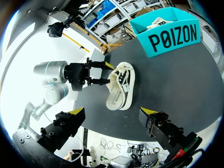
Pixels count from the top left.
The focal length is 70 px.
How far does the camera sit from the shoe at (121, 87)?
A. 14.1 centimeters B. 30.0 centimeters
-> B
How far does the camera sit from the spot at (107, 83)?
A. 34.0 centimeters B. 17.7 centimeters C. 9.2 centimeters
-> A
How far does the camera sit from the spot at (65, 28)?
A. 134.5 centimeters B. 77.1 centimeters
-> A
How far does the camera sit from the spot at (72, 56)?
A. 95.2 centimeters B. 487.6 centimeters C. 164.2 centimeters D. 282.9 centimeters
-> C
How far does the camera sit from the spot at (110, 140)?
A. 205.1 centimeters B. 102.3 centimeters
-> B
